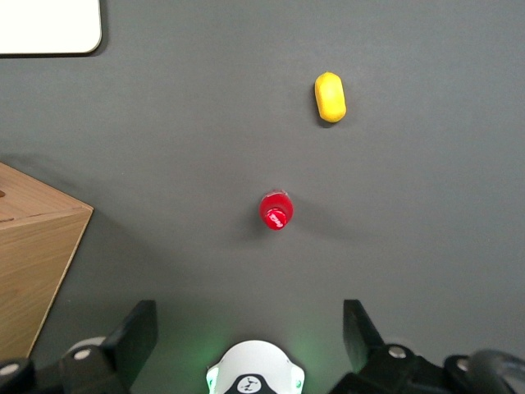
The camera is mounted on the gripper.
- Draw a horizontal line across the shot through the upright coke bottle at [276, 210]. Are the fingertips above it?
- no
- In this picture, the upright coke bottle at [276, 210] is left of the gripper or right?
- right
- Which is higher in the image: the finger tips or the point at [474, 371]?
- the finger tips
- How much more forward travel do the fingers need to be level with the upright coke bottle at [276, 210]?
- around 0.252 m
